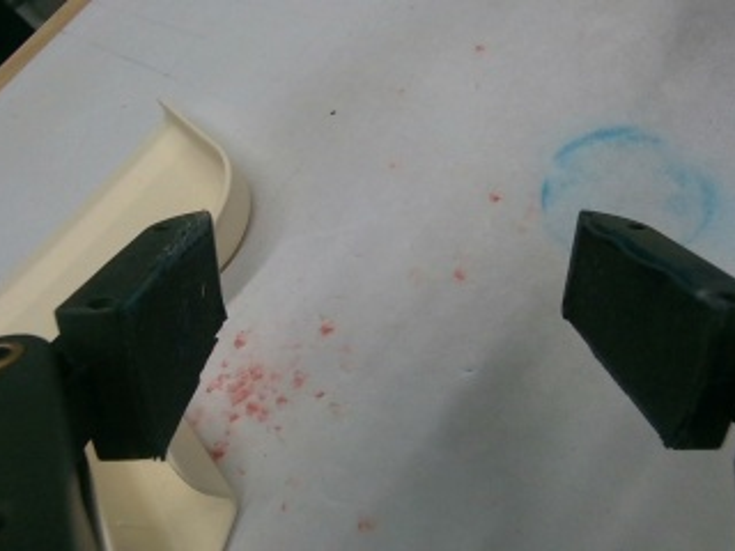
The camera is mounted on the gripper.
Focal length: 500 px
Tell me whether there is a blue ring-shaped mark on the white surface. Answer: Yes, there is a faint blue ring on the white surface.
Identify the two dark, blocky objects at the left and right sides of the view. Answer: The gripper's black jaws
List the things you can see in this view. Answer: I can see a cream plastic object with raised curved edges, red specks and a blue ring mark on a white surface, and the black jaws of a gripper.
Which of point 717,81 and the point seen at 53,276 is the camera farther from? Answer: The point seen at 53,276.
